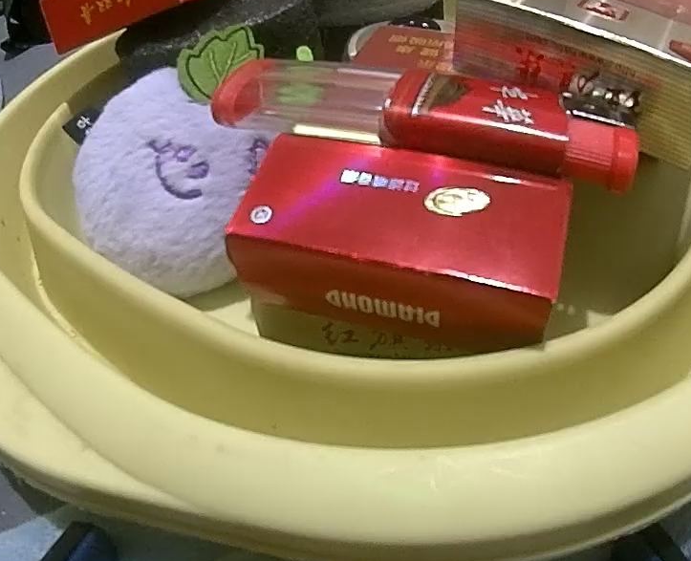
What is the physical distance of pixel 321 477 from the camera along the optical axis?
7.3 cm

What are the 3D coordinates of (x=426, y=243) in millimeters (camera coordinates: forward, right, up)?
(91, 12, 6)

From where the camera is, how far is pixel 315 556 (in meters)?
0.074

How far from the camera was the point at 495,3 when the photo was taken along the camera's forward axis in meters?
0.105

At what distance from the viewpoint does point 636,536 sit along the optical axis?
0.087 meters

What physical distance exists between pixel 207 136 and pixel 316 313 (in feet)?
0.197

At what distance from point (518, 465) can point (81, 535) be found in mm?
80

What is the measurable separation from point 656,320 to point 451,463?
0.166 ft

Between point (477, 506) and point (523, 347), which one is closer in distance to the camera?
point (477, 506)

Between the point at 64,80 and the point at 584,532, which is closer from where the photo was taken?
the point at 584,532

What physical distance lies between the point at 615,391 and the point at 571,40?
6.6 centimetres

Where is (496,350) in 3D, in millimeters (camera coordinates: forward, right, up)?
(93, 25, -11)

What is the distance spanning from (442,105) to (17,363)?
9.1cm

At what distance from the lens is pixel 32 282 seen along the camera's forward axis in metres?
0.143

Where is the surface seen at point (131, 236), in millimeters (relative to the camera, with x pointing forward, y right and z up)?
(132, -50, 11)

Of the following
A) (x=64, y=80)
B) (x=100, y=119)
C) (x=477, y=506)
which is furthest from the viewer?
(x=64, y=80)

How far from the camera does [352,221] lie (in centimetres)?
9.5

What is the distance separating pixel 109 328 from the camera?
0.395ft

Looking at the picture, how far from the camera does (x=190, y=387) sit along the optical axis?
10.6 cm

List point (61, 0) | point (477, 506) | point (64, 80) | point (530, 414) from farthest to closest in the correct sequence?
1. point (64, 80)
2. point (61, 0)
3. point (530, 414)
4. point (477, 506)

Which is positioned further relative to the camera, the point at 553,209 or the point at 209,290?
the point at 209,290

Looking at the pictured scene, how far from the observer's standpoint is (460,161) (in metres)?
0.100

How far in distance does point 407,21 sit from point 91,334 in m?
0.150
